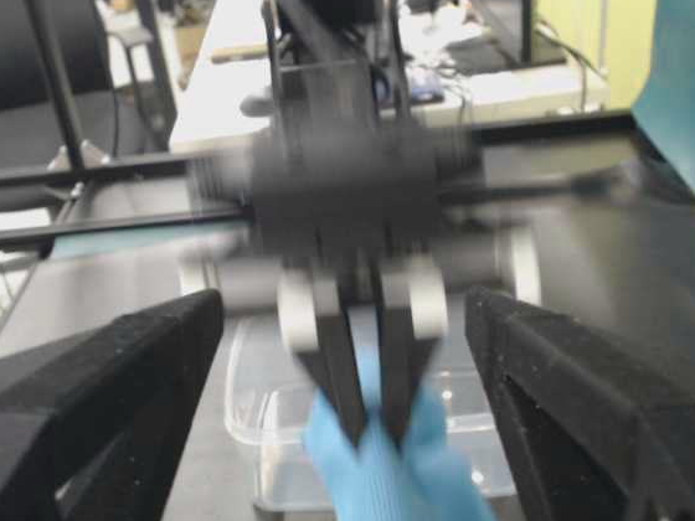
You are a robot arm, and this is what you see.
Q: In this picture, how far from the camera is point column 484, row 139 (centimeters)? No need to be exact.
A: 85 cm
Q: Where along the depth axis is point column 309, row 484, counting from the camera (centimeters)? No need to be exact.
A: 46 cm
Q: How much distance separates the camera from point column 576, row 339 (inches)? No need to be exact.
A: 4 in
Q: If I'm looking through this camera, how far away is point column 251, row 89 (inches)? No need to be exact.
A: 48 in
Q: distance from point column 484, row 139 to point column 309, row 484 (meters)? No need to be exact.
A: 0.50 m
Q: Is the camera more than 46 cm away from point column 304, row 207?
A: no
